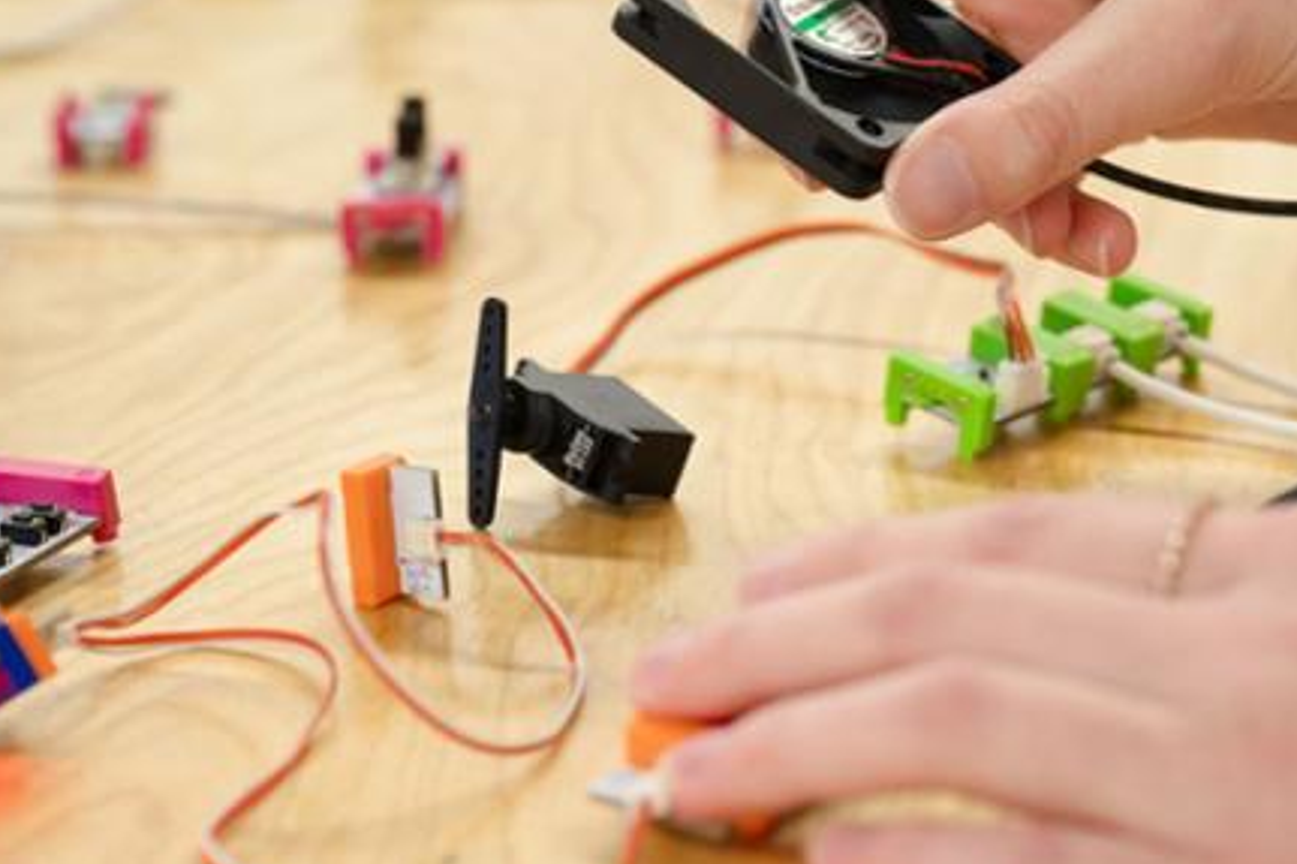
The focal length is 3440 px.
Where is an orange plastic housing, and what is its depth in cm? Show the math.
Position in the image: (371, 531)
Edges: (368, 462), (374, 606)
Span in pixels = sqrt((374 - 368)**2 + (606 - 462)**2) = 144 px
Actual span ~ 2.1 cm
Distance = focal length * actual span / span in pixels = 3440 * 2.1 / 144 = 50.2 cm
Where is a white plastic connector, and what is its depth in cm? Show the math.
Position in the image: (419, 531)
Edges: (407, 465), (428, 600)
Span in pixels = sqrt((428 - 407)**2 + (600 - 465)**2) = 137 px
Actual span ~ 2.0 cm
Distance = focal length * actual span / span in pixels = 3440 * 2.0 / 137 = 50.2 cm
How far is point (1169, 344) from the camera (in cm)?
56.9
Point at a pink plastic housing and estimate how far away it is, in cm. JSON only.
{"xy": [58, 489], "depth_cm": 50.8}
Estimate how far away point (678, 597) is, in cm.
50.0
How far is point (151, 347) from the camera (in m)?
0.584
